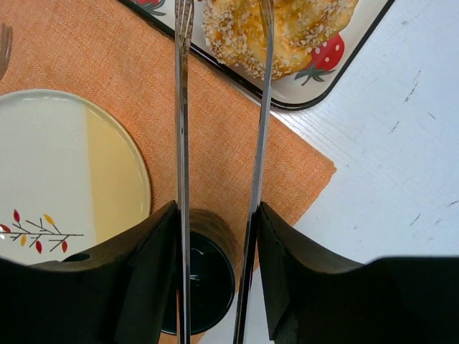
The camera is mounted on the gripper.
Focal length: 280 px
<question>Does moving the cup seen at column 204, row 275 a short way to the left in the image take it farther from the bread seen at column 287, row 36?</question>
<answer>Yes</answer>
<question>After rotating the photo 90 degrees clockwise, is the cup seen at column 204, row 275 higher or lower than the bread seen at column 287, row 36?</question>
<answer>Higher</answer>
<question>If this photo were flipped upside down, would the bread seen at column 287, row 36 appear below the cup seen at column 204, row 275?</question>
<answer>Yes</answer>
